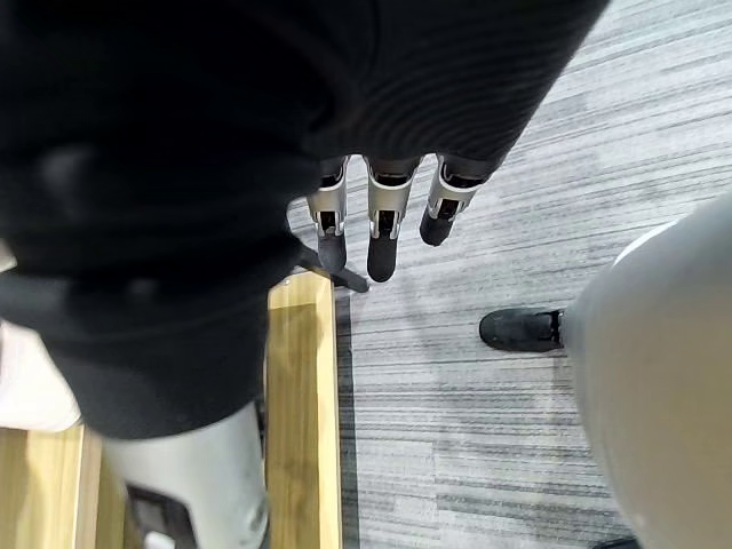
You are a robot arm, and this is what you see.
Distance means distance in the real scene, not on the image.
Measured point to point, the spot at pixel x=25, y=272 and the spot at pixel x=396, y=127 are 0.064 m apart.
The photo places the spot at pixel x=396, y=127 at a depth of 0.068 m.
The Euclidean distance from the spot at pixel x=660, y=87 to the spot at pixel x=694, y=97 measures 0.047 m.
The range from the camera to the spot at pixel x=25, y=272 is 0.044 m.
From the lens, the spot at pixel x=694, y=97 is about 0.472 m away.
The distance between the lens and the spot at pixel x=617, y=109 is 0.514 m.
The range from the camera to the spot at pixel x=371, y=414 is 0.605 m.
